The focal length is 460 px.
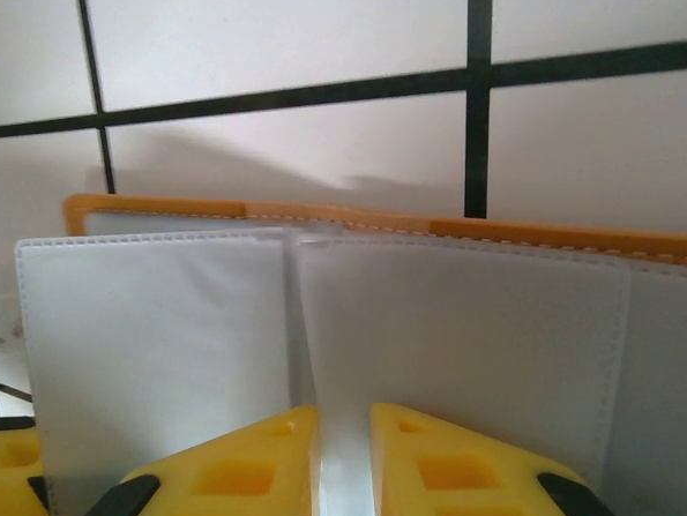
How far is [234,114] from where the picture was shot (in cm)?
10.1

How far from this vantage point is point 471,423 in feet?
0.284

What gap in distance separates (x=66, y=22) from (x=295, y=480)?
0.128m

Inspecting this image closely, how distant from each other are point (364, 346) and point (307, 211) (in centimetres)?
3.1

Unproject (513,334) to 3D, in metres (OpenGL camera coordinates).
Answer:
(0.030, -0.013, -0.080)

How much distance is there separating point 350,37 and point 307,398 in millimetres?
76

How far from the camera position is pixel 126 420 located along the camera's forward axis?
111mm

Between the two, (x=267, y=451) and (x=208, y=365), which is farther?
(x=208, y=365)

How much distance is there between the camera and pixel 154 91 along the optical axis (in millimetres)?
111

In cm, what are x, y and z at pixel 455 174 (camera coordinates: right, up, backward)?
(2.0, 1.5, -8.2)

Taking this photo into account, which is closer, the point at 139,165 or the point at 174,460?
the point at 174,460

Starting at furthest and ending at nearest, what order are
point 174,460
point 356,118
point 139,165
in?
point 139,165, point 356,118, point 174,460

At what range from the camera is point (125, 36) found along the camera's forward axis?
4.36 inches

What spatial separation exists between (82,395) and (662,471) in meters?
0.122

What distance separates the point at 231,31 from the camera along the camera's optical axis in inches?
3.81

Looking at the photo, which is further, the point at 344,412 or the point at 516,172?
the point at 344,412

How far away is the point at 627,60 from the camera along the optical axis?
2.65 inches

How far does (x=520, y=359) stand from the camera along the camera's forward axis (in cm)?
8.1

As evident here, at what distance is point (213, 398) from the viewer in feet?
0.352

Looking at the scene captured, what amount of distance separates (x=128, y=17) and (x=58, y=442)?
4.12 inches

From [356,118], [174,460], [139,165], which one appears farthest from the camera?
[139,165]

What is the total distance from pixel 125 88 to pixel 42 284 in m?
0.053

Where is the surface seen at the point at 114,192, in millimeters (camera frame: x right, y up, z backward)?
(-64, 18, -125)
